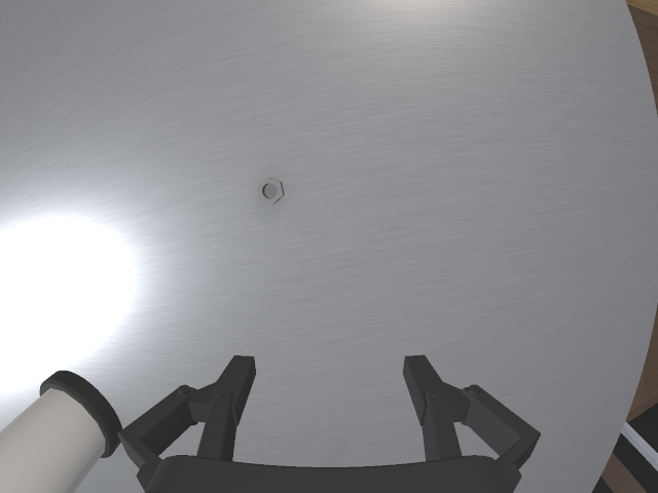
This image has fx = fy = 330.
**Question:** Please report the distance between the lens and the nut at [262, 192]. [centimetres]
**Answer:** 17.0 cm.

**Question:** What is the Euclidean distance between the nut at [262, 192] and point [346, 245] in centimetres?
**Answer:** Roughly 5.5 cm in a straight line.

**Question:** How far off is point [346, 245] from whoever took this picture in centimetres?
**Answer:** Approximately 18.1 cm.

**Question:** Now find how far point [246, 248] is from point [358, 129]. [centimetres]
**Answer:** 9.1 cm

**Question:** Point [348, 243] is how far from the camera in centimetres?
**Answer:** 18.0 cm or so.

**Question:** How far away does point [358, 129] sit from the point where this was shot in centimetres?
**Answer:** Point [358, 129] sits about 16.8 cm away.

**Question:** Measure point [348, 243] to point [259, 83], straight line. [centimetres]
**Answer:** Roughly 10.3 cm in a straight line.

